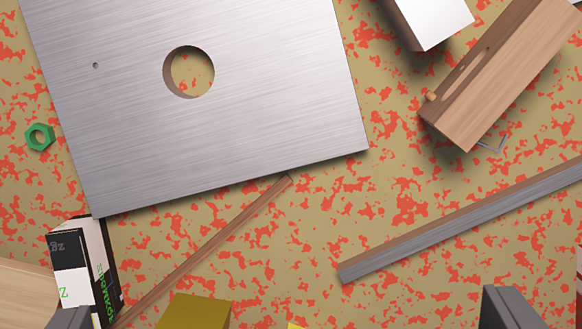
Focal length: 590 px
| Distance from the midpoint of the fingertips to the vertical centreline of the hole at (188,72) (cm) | 10 |
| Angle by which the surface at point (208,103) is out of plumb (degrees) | 90 |
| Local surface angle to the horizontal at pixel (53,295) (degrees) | 14 |
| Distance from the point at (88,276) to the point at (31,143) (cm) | 12 |
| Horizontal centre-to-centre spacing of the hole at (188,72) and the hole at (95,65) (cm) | 7 |
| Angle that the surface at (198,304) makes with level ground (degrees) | 90 |
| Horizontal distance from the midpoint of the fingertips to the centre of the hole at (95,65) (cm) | 17 |
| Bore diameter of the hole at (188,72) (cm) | 4 |
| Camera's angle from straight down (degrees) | 12 |
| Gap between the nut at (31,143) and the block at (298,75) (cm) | 2 |
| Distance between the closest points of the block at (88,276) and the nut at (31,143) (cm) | 6 |
